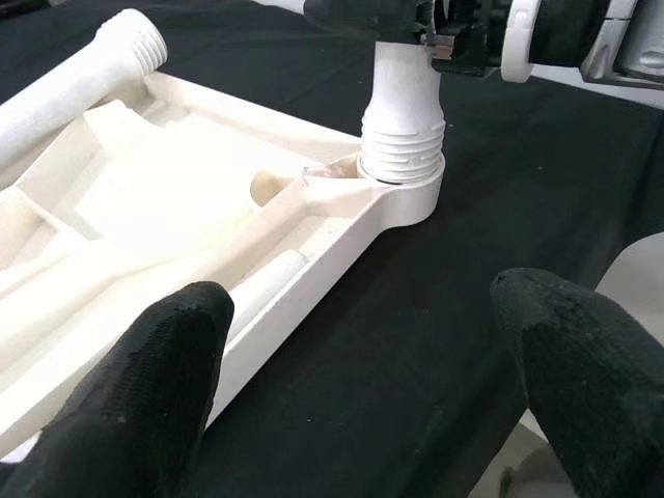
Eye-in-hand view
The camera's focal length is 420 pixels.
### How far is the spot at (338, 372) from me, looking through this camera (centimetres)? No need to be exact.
25 cm.

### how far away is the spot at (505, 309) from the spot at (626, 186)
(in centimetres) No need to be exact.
32 cm.

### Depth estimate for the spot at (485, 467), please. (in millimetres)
224 mm.

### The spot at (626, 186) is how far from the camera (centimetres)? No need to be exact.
34 cm.

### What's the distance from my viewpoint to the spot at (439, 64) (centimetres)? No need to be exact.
21 cm.

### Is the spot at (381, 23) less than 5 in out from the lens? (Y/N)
N.

